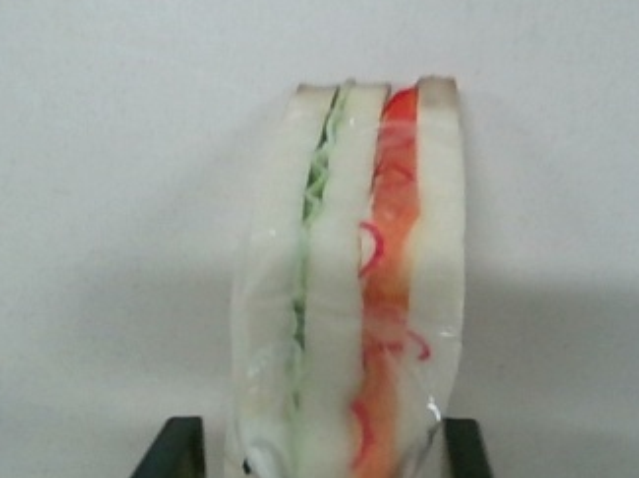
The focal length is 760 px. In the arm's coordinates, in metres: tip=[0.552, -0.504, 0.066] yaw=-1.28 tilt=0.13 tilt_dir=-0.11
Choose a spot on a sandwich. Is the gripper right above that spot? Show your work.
Sandwich: pixel (350, 317)
Going straight down, the gripper lands at: (326, 453)
Offset right in the picture ≈ 0.006 m
Offset up in the picture ≈ 0.031 m
Picture right, in the arm's axes = (cos(yaw), sin(yaw)) = (cos(-1.28), sin(-1.28)) = (0.287, -0.958)
Picture up, in the arm's axes = (-sin(yaw), cos(yaw)) = (0.958, 0.287)
Move = offset right × picture right + offset up × picture up = 0.006 × (0.287, -0.958) + 0.031 × (0.958, 0.287) = (0.031, 0.003) m
Goal = tip + move = (0.552, -0.504) + (0.031, 0.003) = (0.583, -0.501) m
Length of the move = √(0.031² + 0.003²) = 0.031 m
Lined up (within 0.02 m)? 0.031 ≥ 0.02, so no
